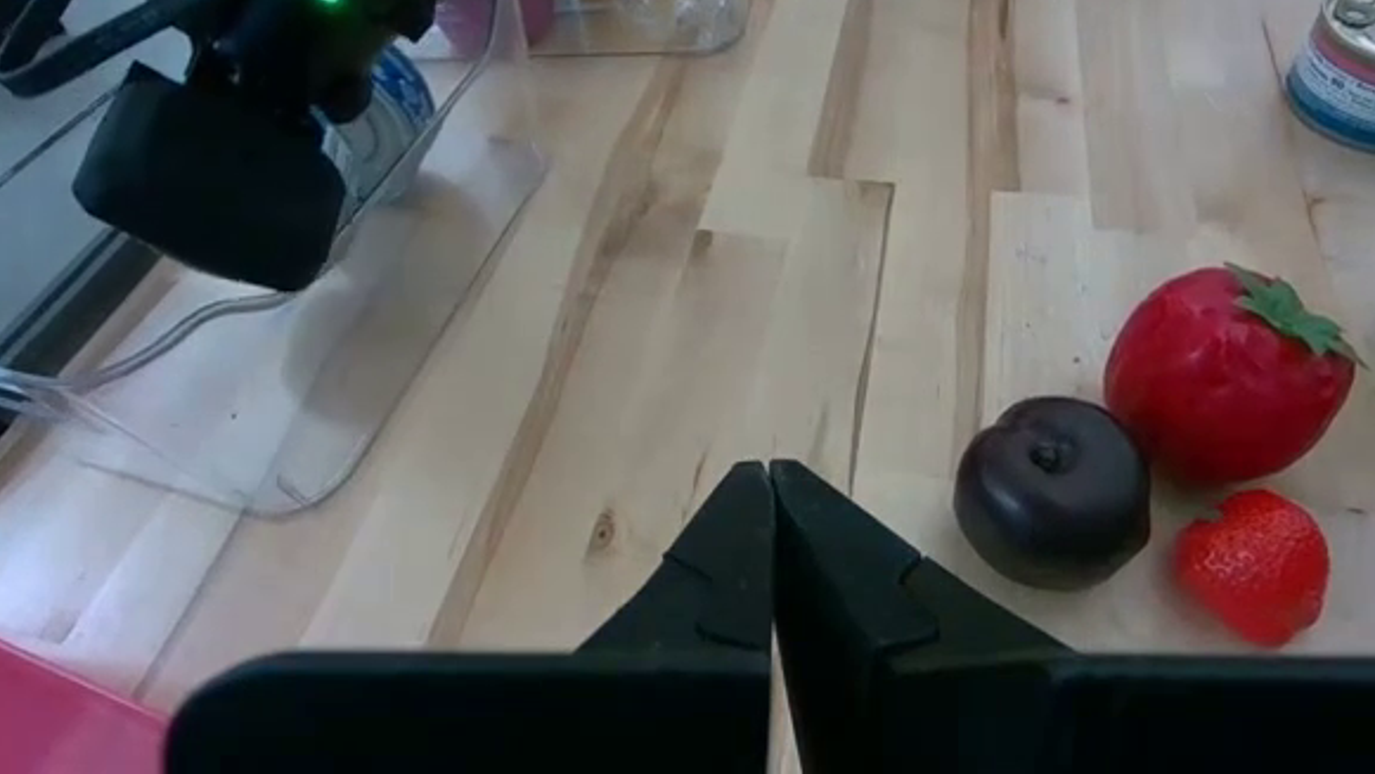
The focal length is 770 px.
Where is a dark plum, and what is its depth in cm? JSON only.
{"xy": [1051, 486], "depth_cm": 22.0}
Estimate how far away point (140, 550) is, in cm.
28.9
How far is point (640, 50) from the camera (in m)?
0.456
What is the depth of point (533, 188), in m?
0.393
